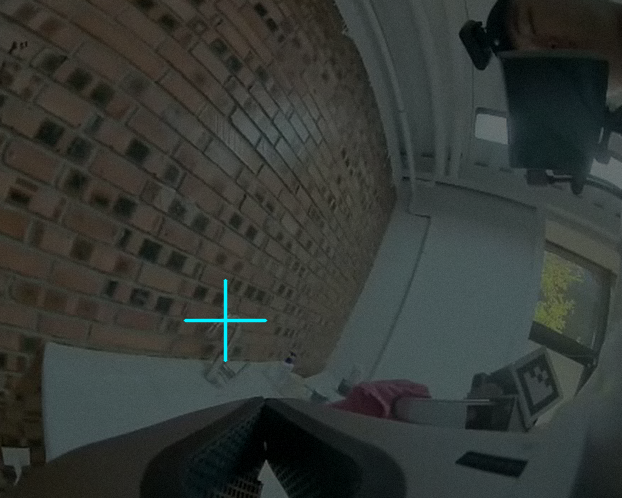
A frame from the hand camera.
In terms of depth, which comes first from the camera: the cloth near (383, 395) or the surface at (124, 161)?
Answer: The cloth near (383, 395).
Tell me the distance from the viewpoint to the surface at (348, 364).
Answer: 1663 millimetres.
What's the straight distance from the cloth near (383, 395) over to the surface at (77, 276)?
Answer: 583 millimetres.
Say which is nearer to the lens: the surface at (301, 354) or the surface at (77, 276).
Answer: The surface at (77, 276).
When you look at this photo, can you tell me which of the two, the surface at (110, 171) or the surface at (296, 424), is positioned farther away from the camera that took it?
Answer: The surface at (110, 171).
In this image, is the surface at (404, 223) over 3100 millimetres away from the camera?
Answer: No.
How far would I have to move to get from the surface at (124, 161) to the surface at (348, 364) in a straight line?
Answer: 1902 millimetres.
